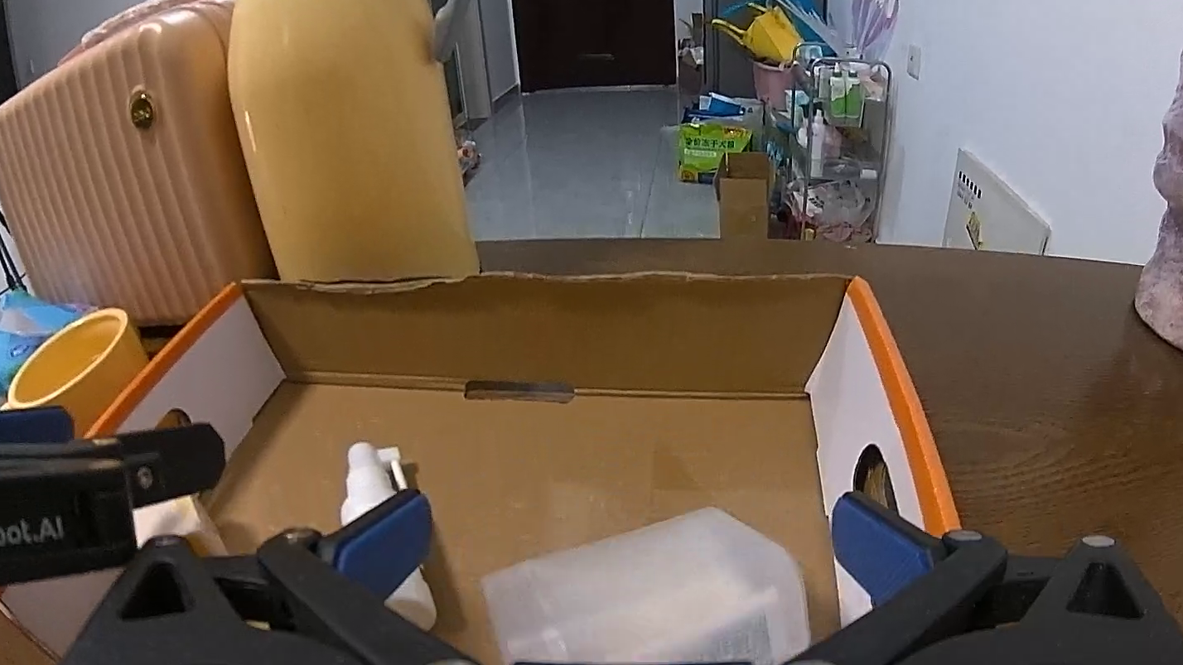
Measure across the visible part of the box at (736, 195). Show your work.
Real size ≈ 17.4 cm
Opposite edges: (717, 195), (770, 195)
Size in pixels = 770 − 717 = 53 px
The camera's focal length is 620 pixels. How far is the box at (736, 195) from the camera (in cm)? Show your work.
Depth = focal length × real size ÷ size in pixels = 620 × 17.4 ÷ 53 = 203.5 cm
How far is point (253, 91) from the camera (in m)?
0.29
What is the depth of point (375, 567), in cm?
10.0
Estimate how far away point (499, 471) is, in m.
0.27
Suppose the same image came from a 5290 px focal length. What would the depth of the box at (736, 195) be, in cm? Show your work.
Depth = focal length × real size ÷ size in pixels = 5290 × 17.4 ÷ 53 = 1736.7 cm
